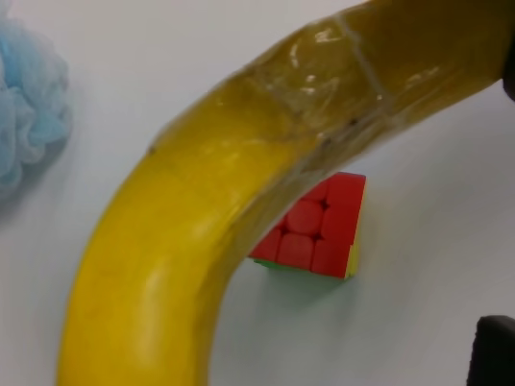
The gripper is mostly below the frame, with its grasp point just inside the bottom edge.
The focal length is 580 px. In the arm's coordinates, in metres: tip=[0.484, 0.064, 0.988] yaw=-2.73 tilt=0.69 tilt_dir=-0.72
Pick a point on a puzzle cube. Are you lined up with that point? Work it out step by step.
Puzzle cube: at (315, 237)
Going straight down, the gripper lands at: (356, 351)
Gap right in the picture ≈ -0.009 m
Gap up in the picture ≈ 0.059 m
Picture right, in the arm's axes = (cos(yaw), sin(yaw)) = (cos(-2.73), sin(-2.73)) = (-0.916, -0.400)
Picture up, in the arm's axes = (-sin(yaw), cos(yaw)) = (0.400, -0.916)
Move = gap right × picture right + gap up × picture up = -0.009 × (-0.916, -0.400) + 0.059 × (0.400, -0.916) = (0.032, -0.050) m
New position = tip + move = (0.484, 0.064) + (0.032, -0.050) = (0.516, 0.014) m
Distance to move = √(0.032² + (-0.050)²) = 0.059 m
Lined up (within 0.02 m)? 0.059 ≥ 0.02, so no
